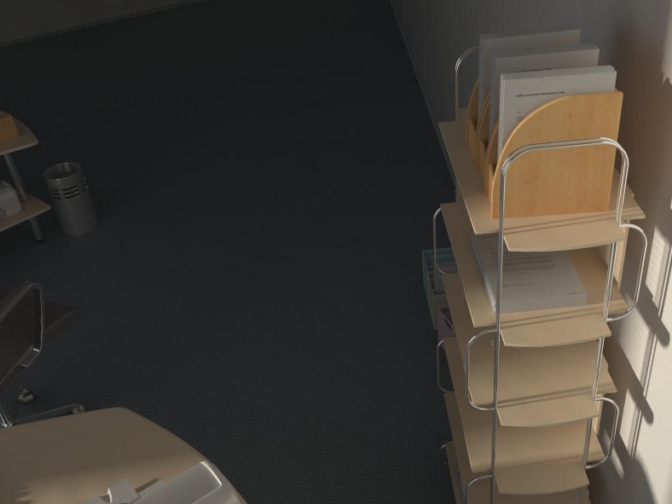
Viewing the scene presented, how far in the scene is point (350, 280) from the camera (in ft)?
12.5

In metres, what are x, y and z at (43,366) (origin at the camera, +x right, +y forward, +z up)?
(-1.34, 3.49, -0.52)

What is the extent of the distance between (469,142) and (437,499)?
1.40m

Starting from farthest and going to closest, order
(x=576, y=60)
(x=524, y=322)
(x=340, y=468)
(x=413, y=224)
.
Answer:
(x=413, y=224) > (x=340, y=468) > (x=524, y=322) > (x=576, y=60)

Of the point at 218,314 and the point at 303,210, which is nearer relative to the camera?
the point at 218,314

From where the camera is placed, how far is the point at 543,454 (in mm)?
1985

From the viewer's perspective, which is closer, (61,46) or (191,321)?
(191,321)

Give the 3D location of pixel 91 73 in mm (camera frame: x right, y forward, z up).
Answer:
(-2160, 6814, 1575)

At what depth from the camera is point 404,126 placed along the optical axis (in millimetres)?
5290

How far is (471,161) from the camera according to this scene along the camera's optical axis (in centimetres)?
181

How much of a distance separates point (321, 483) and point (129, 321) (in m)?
1.44

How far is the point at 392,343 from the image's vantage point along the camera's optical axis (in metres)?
3.39

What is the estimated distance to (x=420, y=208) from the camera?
171 inches

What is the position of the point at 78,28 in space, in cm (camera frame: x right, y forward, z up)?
(-268, 801, 232)

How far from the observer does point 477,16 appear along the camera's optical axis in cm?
349

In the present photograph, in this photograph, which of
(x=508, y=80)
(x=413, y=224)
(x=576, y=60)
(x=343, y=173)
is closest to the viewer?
(x=508, y=80)

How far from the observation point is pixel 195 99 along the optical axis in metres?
6.08

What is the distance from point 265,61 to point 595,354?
5264 mm

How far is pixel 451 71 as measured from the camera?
4.41 m

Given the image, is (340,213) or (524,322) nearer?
(524,322)

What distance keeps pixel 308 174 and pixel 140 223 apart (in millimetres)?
1081

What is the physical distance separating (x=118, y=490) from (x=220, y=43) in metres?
5.93

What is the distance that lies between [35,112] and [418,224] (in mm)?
3601
